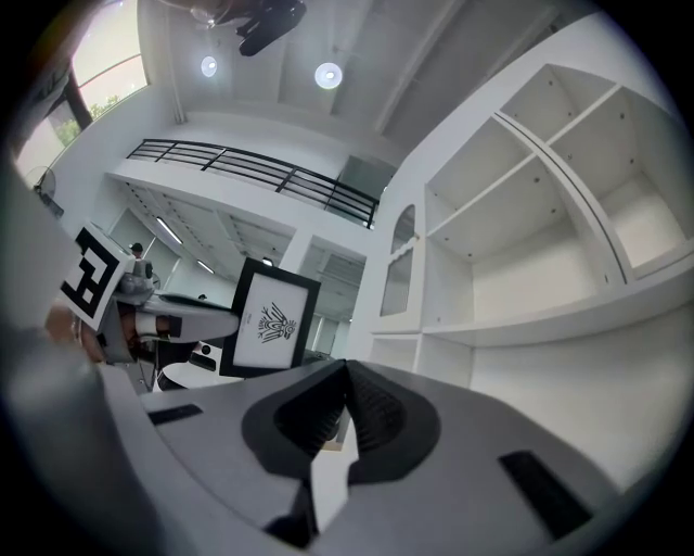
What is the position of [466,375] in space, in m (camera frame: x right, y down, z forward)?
(0.360, 0.297, 0.393)

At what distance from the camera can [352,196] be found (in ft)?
9.04

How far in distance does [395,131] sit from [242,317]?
4398 millimetres

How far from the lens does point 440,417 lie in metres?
0.04

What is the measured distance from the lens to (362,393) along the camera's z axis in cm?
8.5

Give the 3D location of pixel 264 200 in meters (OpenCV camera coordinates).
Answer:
(-1.138, -1.042, 1.917)

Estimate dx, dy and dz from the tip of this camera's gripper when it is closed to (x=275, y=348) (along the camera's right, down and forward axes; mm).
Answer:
(-91, 40, 92)

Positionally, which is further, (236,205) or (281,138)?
(281,138)

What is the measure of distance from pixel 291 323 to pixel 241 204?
2.31m

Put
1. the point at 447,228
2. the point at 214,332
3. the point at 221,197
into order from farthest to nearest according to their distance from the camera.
the point at 221,197
the point at 447,228
the point at 214,332

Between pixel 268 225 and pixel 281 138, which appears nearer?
pixel 268 225

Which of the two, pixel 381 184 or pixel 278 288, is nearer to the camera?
pixel 278 288

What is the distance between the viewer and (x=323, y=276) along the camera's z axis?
3.48 meters

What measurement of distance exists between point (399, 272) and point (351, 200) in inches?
96.98

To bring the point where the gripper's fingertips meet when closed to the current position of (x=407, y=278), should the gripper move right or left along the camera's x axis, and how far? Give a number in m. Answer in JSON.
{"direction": "right", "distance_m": 0.201}

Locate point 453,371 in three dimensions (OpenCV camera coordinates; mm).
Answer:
(296, 265, 379)

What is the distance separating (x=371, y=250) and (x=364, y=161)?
2614 millimetres

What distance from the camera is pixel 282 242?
2723 mm

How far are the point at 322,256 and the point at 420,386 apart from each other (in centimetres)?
272.5

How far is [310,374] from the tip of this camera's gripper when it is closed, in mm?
28

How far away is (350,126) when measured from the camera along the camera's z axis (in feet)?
9.09

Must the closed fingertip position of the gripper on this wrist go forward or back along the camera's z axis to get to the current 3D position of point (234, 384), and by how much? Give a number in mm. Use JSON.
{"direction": "back", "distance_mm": 46}

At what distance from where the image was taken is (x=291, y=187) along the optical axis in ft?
7.78

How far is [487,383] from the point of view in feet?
1.09

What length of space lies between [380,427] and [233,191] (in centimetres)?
268.6

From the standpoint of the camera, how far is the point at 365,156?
320.3cm

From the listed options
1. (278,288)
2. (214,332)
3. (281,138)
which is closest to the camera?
(214,332)
